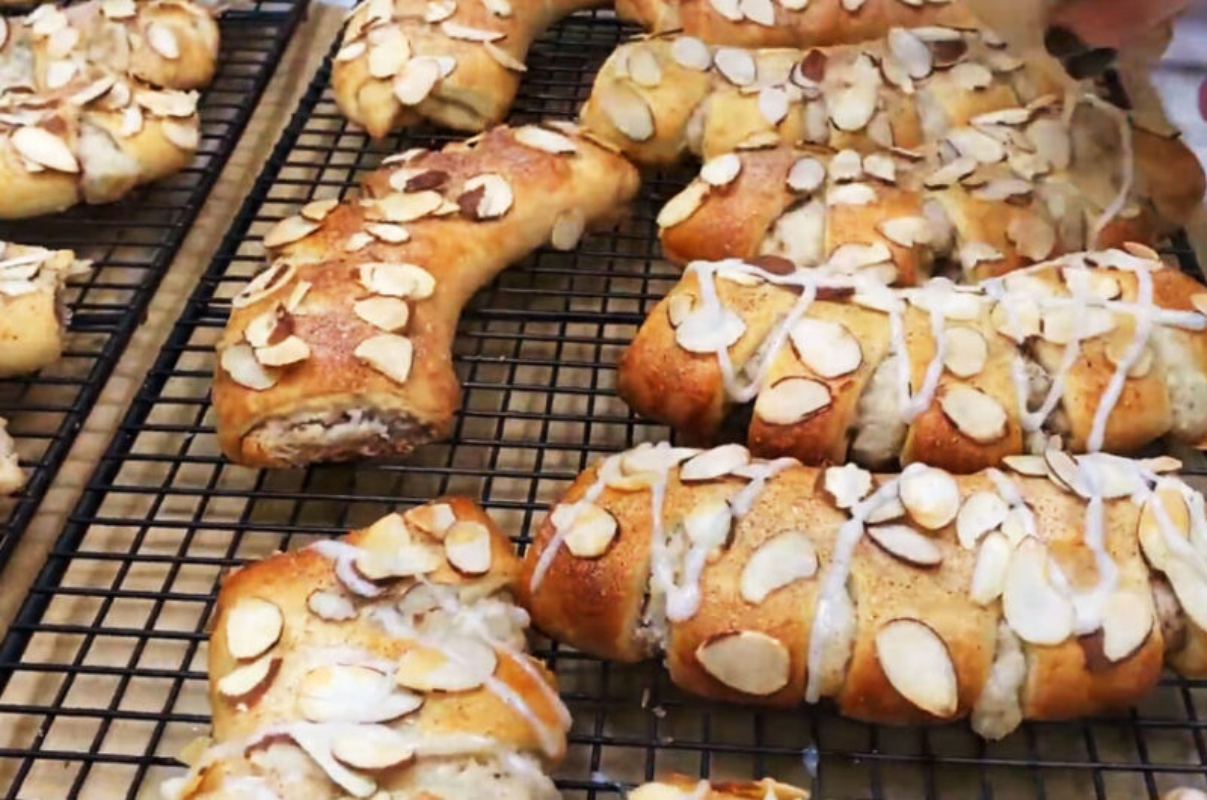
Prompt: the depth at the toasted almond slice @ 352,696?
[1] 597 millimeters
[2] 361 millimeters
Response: 2

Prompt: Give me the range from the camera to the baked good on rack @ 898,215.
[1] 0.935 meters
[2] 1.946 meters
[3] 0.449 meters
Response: 3

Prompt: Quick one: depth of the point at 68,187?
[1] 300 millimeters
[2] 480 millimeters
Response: 2

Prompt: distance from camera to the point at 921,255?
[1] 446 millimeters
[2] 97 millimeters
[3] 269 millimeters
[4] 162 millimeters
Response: 1

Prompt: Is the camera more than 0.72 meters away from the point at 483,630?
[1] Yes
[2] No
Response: 2

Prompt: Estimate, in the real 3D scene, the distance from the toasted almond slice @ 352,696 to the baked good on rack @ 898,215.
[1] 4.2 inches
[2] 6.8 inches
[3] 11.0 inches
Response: 2

